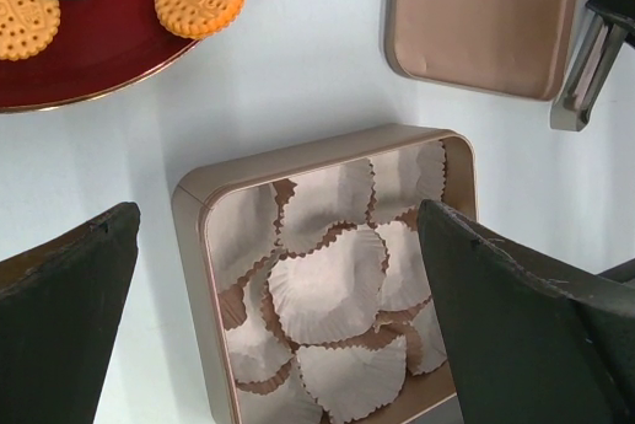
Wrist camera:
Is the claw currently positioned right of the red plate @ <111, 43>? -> Yes.
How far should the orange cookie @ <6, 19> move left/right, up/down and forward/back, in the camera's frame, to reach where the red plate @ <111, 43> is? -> 4.0 cm to the right, 0.5 cm down and 2.9 cm forward.
